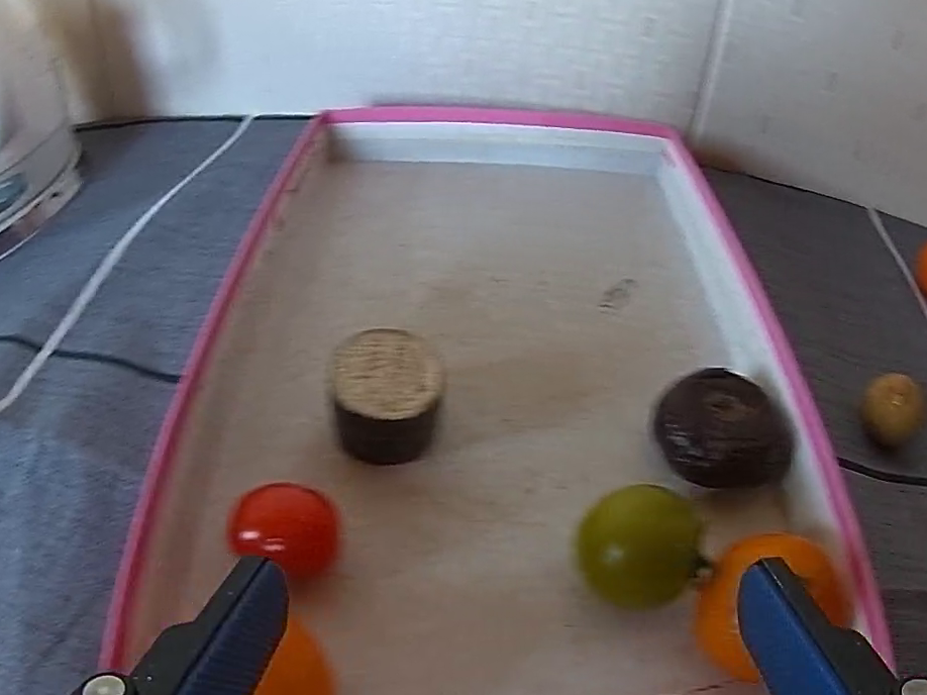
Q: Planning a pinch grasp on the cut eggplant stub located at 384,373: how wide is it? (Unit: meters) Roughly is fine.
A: Roughly 0.03 meters.
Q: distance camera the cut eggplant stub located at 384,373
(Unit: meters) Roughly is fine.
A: Roughly 0.18 meters.
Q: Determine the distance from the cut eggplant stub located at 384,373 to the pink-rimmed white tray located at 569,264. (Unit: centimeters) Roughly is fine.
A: Roughly 11 centimeters.
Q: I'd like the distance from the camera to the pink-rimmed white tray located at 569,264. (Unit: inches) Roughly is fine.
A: Roughly 10 inches.
